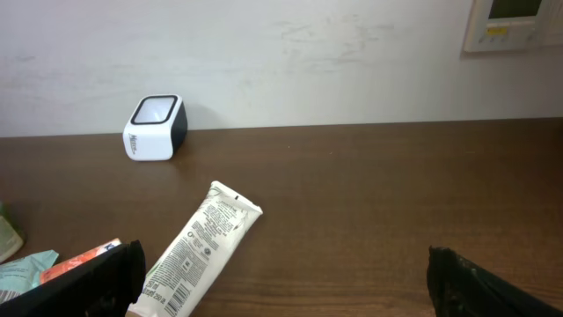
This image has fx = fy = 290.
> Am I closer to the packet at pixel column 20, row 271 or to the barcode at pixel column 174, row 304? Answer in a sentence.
That would be the barcode.
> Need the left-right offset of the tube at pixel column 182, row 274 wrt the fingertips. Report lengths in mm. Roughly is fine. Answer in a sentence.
That's 87 millimetres to the left.
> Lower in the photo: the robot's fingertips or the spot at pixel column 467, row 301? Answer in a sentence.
The spot at pixel column 467, row 301 is lower in the photo.
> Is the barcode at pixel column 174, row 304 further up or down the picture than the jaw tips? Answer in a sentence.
The barcode at pixel column 174, row 304 is further down in the picture.
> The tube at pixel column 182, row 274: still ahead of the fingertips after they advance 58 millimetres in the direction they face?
yep
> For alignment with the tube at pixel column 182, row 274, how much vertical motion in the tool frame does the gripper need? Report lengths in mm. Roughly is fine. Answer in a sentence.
I'd say 129 millimetres down.
